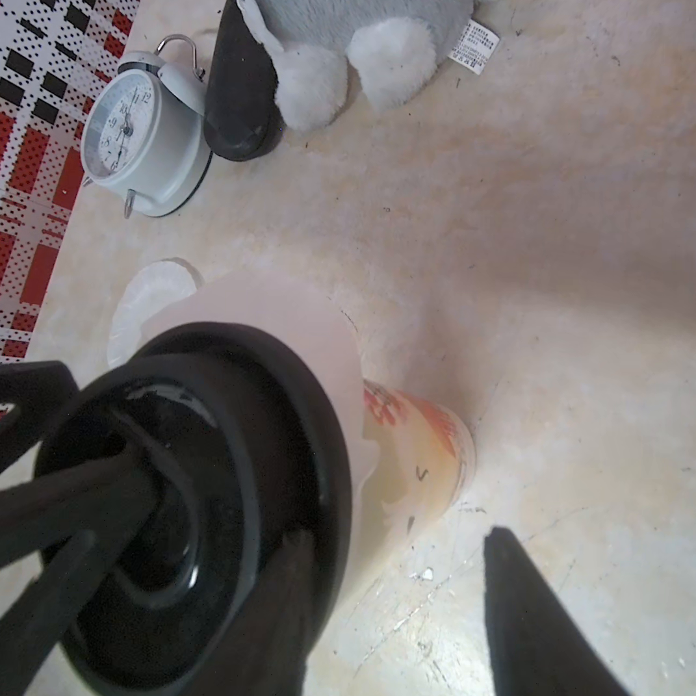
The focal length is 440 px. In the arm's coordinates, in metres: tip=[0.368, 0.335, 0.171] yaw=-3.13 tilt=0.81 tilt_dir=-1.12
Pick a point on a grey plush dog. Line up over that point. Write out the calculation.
Grey plush dog: pixel (362, 0)
Where the gripper would land: (521, 493)
Offset right in the picture ≈ -0.063 m
Offset up in the picture ≈ 0.263 m
Picture right, in the arm's axes = (cos(yaw), sin(yaw)) = (cos(-3.13), sin(-3.13)) = (-1.000, -0.012)
Picture up, in the arm's axes = (-sin(yaw), cos(yaw)) = (0.012, -1.000)
Move = offset right * picture right + offset up * picture up = -0.063 * (-1.000, -0.012) + 0.263 * (0.012, -1.000) = (0.066, -0.262) m
New position = tip + move = (0.368, 0.335) + (0.066, -0.262) = (0.434, 0.073) m
Distance to move = sqrt(0.066^2 + (-0.262)^2) = 0.270 m
Lined up before moving (within 0.02 m)? 0.270 >= 0.02, so no
